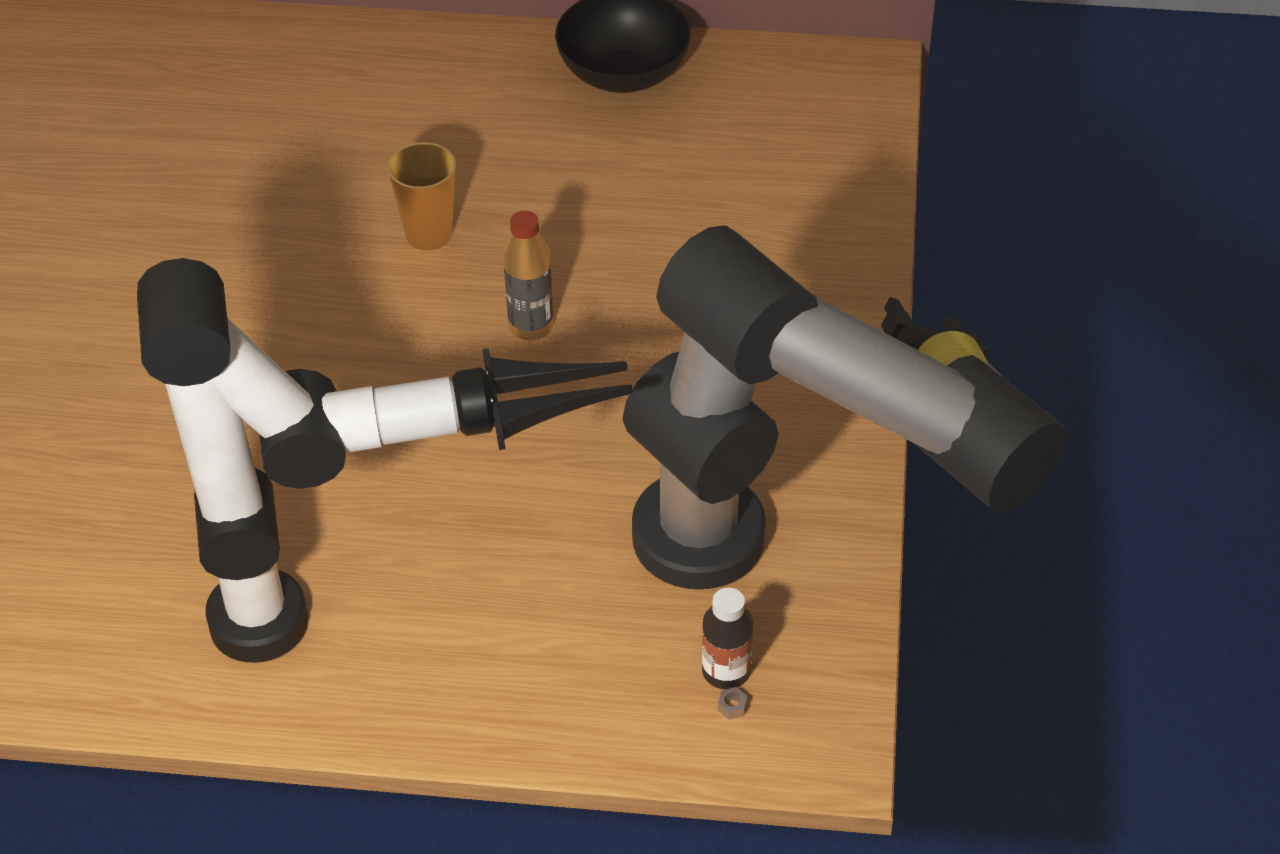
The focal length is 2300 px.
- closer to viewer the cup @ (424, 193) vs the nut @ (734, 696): the nut
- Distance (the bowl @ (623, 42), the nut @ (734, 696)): 0.99 m
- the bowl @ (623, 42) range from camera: 2.86 m
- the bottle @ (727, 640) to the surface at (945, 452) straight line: 0.27 m
